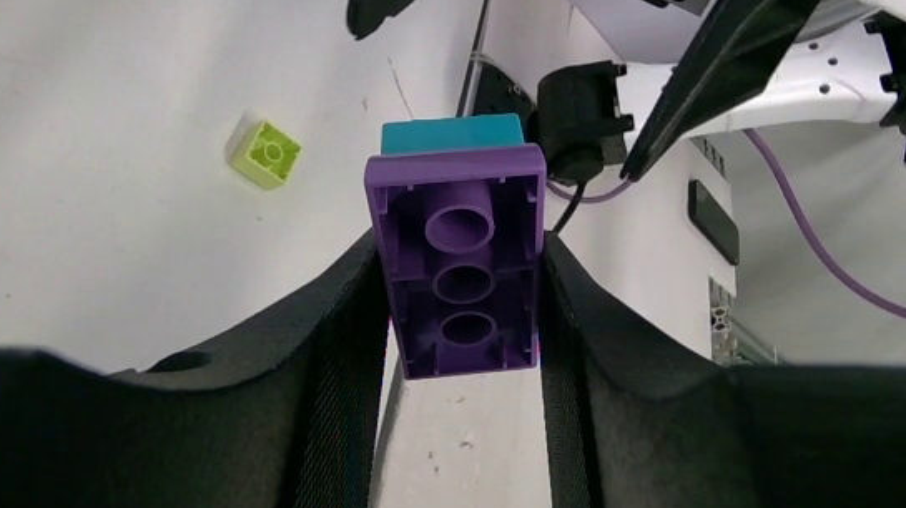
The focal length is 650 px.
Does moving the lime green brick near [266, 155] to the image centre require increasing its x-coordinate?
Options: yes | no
yes
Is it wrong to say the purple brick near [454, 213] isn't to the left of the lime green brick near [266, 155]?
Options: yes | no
no
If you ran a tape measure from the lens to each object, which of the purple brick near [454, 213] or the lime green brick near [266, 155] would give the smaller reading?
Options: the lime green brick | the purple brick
the purple brick
